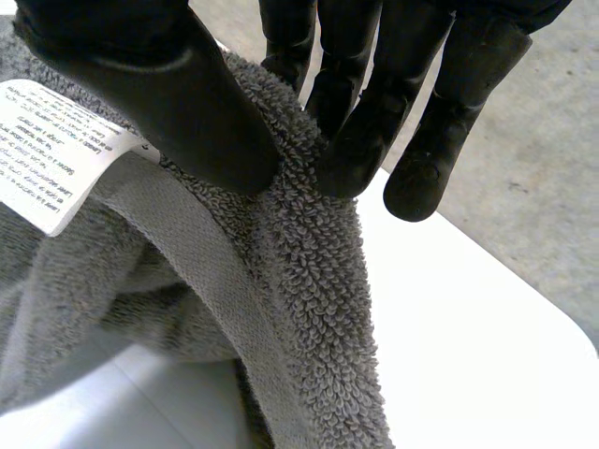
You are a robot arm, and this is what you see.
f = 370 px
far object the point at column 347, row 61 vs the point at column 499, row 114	point at column 499, row 114
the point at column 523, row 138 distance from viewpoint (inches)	21.1
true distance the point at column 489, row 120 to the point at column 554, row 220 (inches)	7.1
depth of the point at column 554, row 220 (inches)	21.6
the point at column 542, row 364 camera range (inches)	16.6
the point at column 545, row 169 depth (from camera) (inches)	21.0
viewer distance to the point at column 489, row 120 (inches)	21.6
